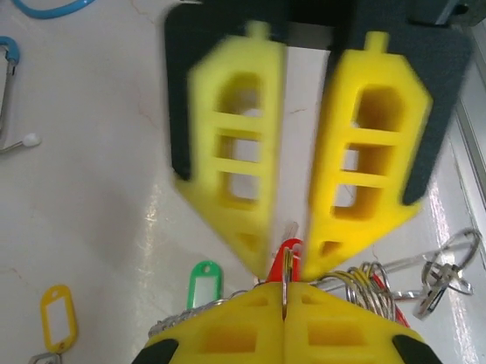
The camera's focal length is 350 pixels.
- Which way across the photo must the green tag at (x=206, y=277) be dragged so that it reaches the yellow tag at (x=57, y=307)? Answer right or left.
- left
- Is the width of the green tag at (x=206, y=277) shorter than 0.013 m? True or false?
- false
